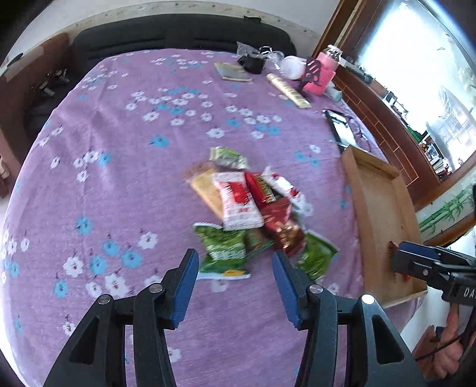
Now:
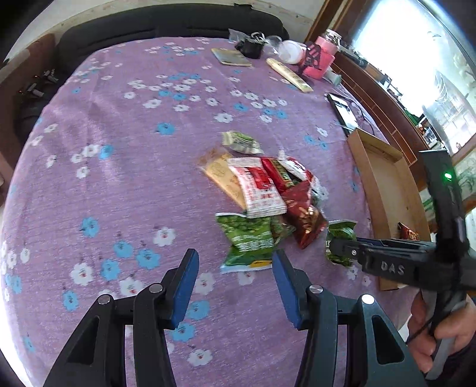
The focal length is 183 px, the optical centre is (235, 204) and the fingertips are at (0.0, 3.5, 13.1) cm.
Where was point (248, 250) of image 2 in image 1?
[219, 259]
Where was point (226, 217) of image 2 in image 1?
[203, 227]
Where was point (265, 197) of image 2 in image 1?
[243, 211]
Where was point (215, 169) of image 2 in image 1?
[200, 182]
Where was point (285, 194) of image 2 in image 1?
[264, 209]
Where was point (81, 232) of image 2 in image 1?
[76, 230]
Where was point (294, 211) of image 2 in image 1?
[271, 226]
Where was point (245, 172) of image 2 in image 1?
[226, 187]
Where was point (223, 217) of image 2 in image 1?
[201, 227]
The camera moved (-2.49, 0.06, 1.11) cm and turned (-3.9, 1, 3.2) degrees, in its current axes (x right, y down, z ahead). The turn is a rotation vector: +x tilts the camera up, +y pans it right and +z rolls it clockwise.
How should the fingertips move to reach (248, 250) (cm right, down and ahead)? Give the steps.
Same point in image 1: (219, 259)
Lens distortion: small
Corrected for the turn = (219, 259) rotated by (3.9, -1, -3.2) degrees = (219, 247)
Disparity in x = 219 - 248 = -29 px
Pixels from centre = 219 - 235 = -16 px
Depth = (focal length × move right - pixels from centre × move ahead) / disparity = (183 × (-2.49) - (-16) × 1.11) / (-29) = (-455.67 - (-17.76)) / (-29) = -437.91 / (-29) = 15.1 cm
Right of the camera = (x - centre x) × depth / focal length = (248 - 235) × 15.1 / 183 = 1.1 cm
Down from the camera = (y - centre y) × depth / focal length = (250 - 204) × 15.1 / 183 = 3.8 cm
From the fingertips = (right, down, depth) - fingertips = (1.1, 3.8, 15.1) - (0.0, 3.5, 13.1) = (1.1, 0.3, 2.0) cm
Is that point where the fingertips would close? no
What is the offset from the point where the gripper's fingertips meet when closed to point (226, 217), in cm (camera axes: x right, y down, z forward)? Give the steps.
Same point in image 1: (203, 227)
Lens distortion: small
Corrected for the turn = (203, 227) rotated by (3.9, -1, -3.2) degrees = (201, 216)
Disparity in x = 201 - 226 = -25 px
Pixels from centre = 201 - 235 = -34 px
Depth = (focal length × move right - pixels from centre × move ahead) / disparity = (183 × (-2.49) - (-34) × 1.11) / (-25) = (-455.67 - (-37.74)) / (-25) = -417.93 / (-25) = 16.7 cm
Right of the camera = (x - centre x) × depth / focal length = (226 - 235) × 16.7 / 183 = -0.8 cm
Down from the camera = (y - centre y) × depth / focal length = (217 - 204) × 16.7 / 183 = 1.2 cm
From the fingertips = (right, down, depth) - fingertips = (-0.8, 1.2, 16.7) - (0.0, 3.5, 13.1) = (-0.8, -2.3, 3.6) cm
Is that point where the fingertips would close? no
